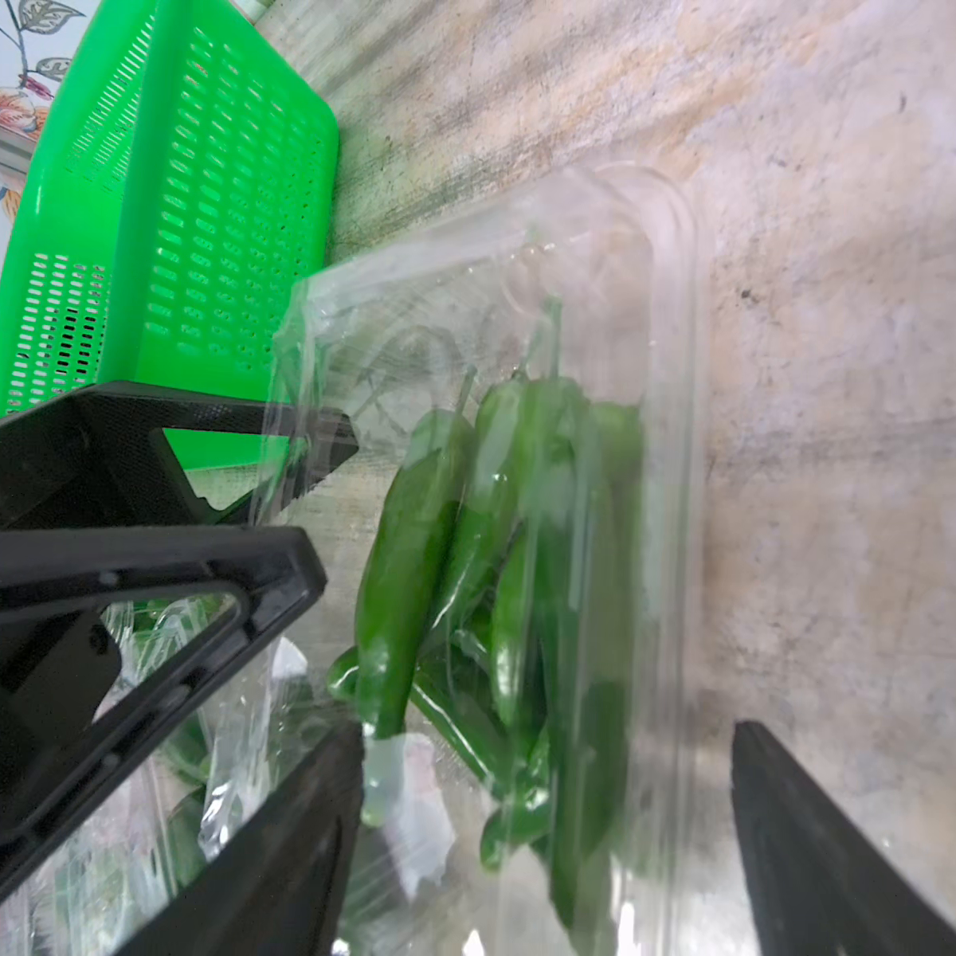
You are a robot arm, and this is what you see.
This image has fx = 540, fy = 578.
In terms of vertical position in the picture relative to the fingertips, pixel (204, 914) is further down.
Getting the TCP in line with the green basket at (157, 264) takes 15.5 centimetres left and 5.7 centimetres up.
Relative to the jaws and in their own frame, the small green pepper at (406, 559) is 3.6 centimetres left, 0.6 centimetres up and 4.8 centimetres forward.
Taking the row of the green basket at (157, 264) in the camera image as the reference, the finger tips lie below it.
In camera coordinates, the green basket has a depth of 21.2 centimetres.
